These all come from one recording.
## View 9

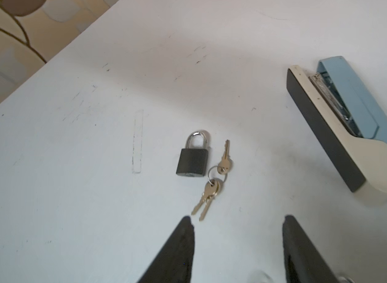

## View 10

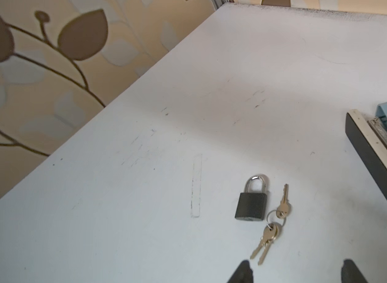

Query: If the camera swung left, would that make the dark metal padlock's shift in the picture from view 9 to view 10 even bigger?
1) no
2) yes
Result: 2
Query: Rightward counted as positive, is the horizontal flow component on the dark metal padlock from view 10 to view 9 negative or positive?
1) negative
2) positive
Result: 1
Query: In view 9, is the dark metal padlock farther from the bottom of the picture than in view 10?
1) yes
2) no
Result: 1
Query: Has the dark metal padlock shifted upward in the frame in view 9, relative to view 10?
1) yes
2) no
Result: 1
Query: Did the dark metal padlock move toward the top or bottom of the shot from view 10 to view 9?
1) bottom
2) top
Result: 2
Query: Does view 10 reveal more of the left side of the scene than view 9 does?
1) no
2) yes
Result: 2
